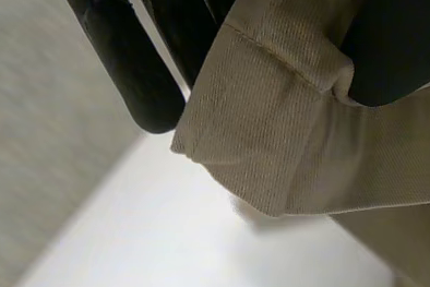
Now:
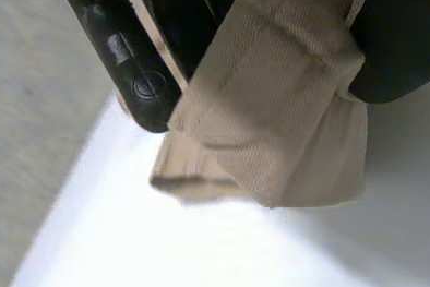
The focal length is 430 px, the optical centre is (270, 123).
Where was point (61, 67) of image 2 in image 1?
[106, 99]
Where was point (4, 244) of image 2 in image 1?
[22, 246]
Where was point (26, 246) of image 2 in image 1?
[40, 250]
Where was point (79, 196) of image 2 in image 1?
[106, 217]
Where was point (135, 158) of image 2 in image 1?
[173, 198]
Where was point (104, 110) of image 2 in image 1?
[133, 142]
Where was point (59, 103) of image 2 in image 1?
[97, 129]
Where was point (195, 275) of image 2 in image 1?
out of view
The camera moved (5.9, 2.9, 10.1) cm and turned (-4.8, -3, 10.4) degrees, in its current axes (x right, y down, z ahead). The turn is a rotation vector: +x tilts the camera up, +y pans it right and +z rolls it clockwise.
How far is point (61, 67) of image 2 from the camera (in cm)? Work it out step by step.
In image 1: (106, 99)
Lens distortion: small
With the camera's turn undone = (106, 99) rotated by (4.8, 3, -10.4) degrees = (126, 91)
Parallax in x = 126 - 61 = 65 px
Pixels from centre = 126 - 270 = -144 px
Depth = (focal length * move right - pixels from centre * move ahead) / parallax = (430 * 5.9 - (-144) * 10.1) / 65 = (2537 - (-1454.4)) / 65 = 3991.4 / 65 = 61.4 cm
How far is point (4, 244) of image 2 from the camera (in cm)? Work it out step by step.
In image 1: (22, 246)
Lens distortion: small
With the camera's turn undone = (22, 246) rotated by (4.8, 3, -10.4) degrees = (78, 244)
Parallax in x = 78 - 4 = 74 px
Pixels from centre = 78 - 270 = -192 px
Depth = (focal length * move right - pixels from centre * move ahead) / parallax = (430 * 5.9 - (-192) * 10.1) / 74 = (2537 - (-1939.2)) / 74 = 4476.2 / 74 = 60.5 cm
